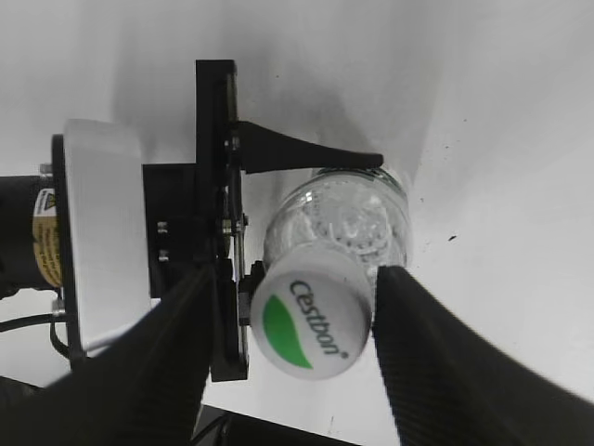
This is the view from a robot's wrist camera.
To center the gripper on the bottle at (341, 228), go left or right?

right

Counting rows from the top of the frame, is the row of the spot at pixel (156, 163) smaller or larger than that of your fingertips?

smaller

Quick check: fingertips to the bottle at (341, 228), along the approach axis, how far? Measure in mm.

44 millimetres

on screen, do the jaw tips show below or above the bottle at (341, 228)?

below

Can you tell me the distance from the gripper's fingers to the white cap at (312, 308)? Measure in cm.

1.2 centimetres

